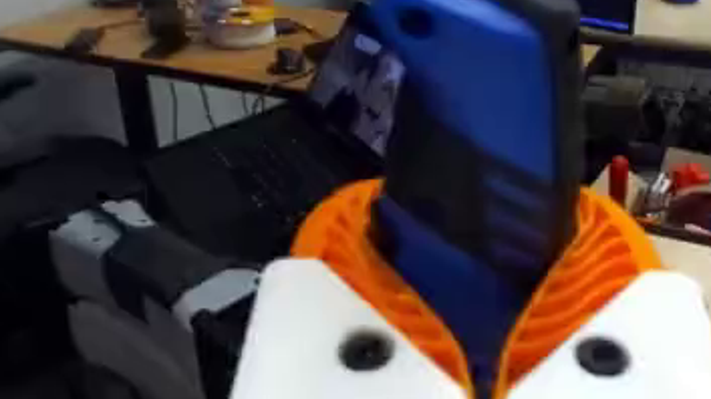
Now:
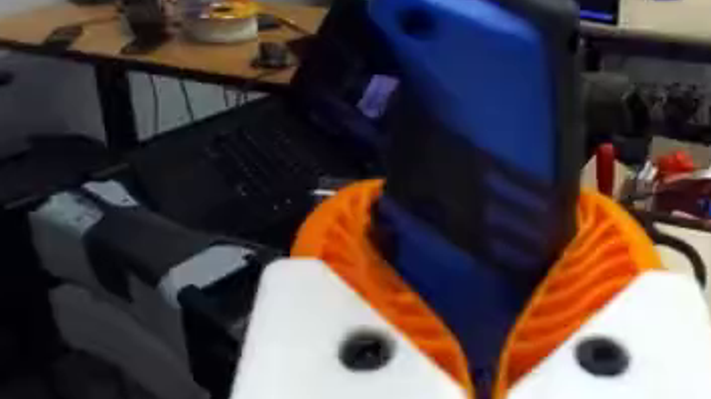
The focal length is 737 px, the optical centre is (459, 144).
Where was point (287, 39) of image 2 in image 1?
[303, 44]
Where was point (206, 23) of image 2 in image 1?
[224, 27]
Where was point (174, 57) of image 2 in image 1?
[193, 62]
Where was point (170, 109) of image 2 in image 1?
[189, 116]
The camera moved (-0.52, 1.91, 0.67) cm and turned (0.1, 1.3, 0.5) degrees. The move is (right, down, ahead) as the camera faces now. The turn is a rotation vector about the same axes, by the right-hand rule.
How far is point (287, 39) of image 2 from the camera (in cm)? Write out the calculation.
Match in image 1: (303, 44)
Lens distortion: small
Without the rotation = (303, 44) rotated by (-0.1, -1.3, -0.5) degrees = (285, 46)
Parallax in y = 46 − 39 = 7 px, too small to triangulate
Depth ≈ 192.2 cm
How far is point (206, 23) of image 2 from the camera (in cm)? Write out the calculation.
Match in image 1: (224, 27)
Lens distortion: small
Without the rotation = (224, 27) rotated by (-0.1, -1.3, -0.5) degrees = (204, 30)
Parallax in y = 30 − 23 = 7 px, too small to triangulate
Depth ≈ 187.3 cm
